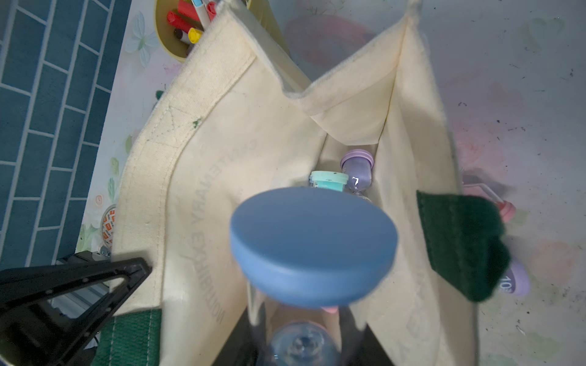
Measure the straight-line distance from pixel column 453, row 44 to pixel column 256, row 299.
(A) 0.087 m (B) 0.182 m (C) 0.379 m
C

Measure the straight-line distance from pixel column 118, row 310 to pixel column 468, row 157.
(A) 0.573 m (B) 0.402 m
B

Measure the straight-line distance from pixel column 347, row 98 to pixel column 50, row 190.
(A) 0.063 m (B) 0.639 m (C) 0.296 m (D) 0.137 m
B

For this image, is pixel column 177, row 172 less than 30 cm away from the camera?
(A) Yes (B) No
A

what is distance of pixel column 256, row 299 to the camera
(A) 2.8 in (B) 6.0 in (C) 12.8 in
A

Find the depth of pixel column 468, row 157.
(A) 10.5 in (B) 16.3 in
A

